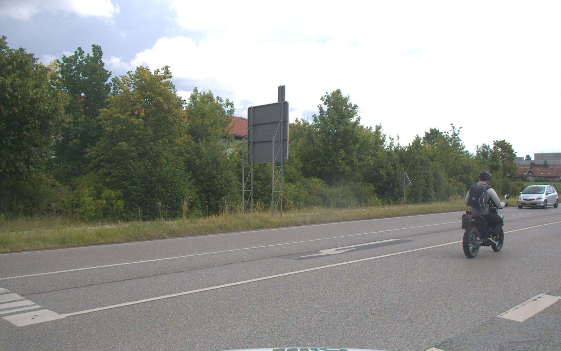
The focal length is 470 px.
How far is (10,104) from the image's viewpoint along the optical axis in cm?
1833

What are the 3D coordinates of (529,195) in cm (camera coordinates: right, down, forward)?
(1636, 146, 3154)

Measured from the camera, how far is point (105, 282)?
7.64 meters

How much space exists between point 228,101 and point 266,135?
1375cm

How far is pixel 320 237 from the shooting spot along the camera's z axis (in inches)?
562

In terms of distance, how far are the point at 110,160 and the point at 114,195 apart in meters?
6.39

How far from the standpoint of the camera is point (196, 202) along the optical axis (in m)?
24.3

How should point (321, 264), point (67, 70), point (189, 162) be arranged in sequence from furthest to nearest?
point (67, 70) > point (189, 162) > point (321, 264)

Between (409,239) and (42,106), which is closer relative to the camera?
(409,239)

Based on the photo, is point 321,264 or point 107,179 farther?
point 107,179

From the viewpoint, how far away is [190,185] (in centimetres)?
2412

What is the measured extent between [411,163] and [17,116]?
2966 cm

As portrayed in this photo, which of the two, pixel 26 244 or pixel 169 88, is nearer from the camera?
pixel 26 244

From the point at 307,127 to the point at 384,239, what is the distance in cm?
2162

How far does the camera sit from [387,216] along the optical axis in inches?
901

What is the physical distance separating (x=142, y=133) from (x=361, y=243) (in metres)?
14.5

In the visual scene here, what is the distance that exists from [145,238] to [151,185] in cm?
847

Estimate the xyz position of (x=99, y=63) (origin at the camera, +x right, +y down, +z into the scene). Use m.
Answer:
(-11.75, -6.59, 29.91)

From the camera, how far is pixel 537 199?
102 ft

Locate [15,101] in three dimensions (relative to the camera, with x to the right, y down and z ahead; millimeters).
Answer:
(-10473, -2642, 18329)

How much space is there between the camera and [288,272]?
8.34 meters

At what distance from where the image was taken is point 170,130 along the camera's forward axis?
25.2m

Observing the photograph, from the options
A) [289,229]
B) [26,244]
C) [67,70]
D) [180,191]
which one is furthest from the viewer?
[67,70]
